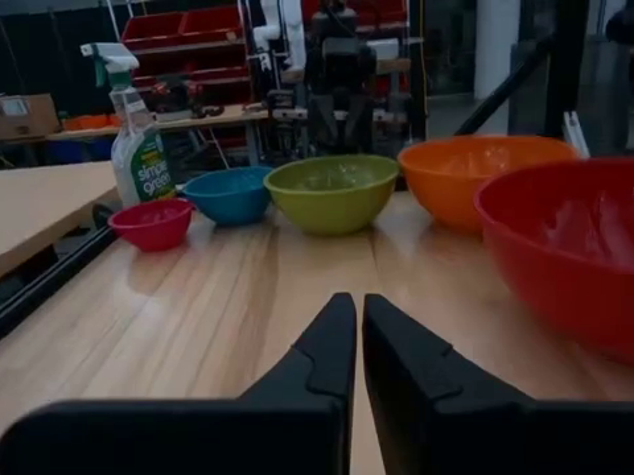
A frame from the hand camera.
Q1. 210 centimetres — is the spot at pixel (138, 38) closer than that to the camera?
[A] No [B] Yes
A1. A

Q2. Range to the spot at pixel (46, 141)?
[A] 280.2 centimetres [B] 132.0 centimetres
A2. A

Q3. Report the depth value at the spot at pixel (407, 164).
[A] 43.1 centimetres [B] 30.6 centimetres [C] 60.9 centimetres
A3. C

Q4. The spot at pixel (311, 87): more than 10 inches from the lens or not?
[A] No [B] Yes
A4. B

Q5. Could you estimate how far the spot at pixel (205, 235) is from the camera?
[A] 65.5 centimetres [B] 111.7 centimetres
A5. A

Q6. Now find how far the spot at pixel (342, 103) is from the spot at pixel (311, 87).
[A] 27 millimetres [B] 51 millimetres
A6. B

